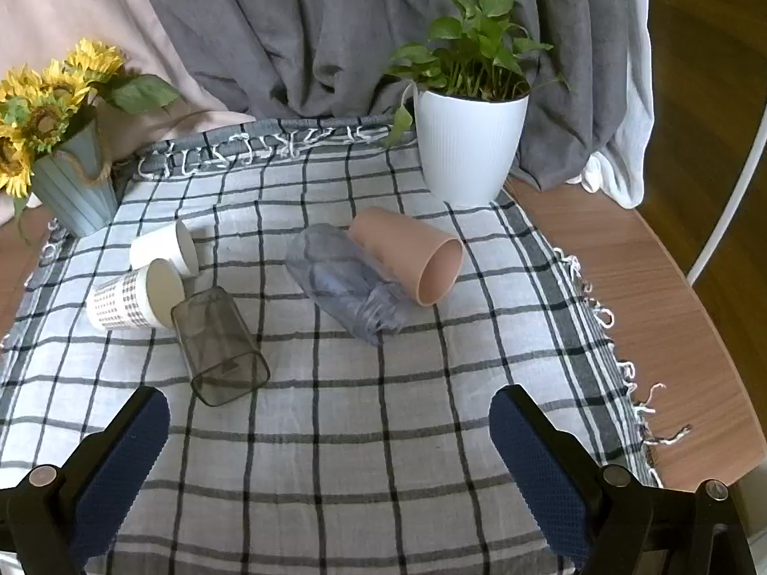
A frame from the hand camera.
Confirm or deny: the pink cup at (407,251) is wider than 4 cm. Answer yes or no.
yes
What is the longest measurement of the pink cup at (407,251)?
approximately 11.5 cm
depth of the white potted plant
approximately 42.9 cm
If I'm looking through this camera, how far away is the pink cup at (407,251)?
approximately 36.7 cm
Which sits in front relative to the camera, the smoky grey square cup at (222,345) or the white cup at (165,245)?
the smoky grey square cup
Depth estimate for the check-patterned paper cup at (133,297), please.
approximately 36.3 cm
